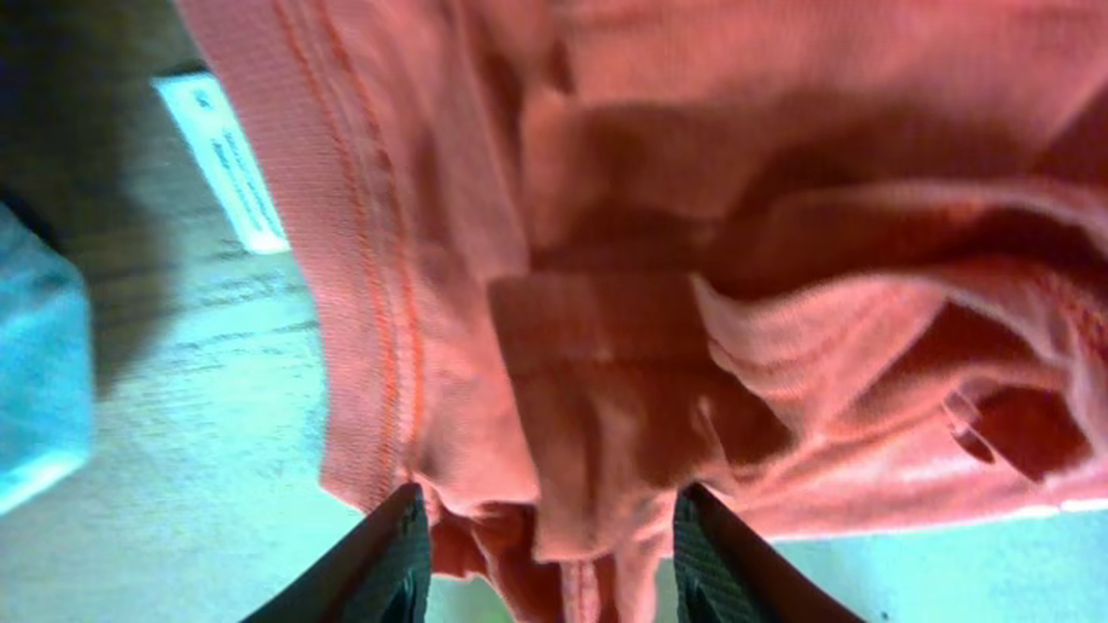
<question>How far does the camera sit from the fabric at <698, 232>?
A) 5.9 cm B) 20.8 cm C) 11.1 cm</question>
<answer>C)</answer>
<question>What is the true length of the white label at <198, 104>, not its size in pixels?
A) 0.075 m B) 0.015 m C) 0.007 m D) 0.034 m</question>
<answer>D)</answer>
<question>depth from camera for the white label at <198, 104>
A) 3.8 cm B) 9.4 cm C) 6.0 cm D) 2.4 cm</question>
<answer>B)</answer>
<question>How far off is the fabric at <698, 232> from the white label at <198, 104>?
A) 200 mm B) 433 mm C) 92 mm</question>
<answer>C)</answer>
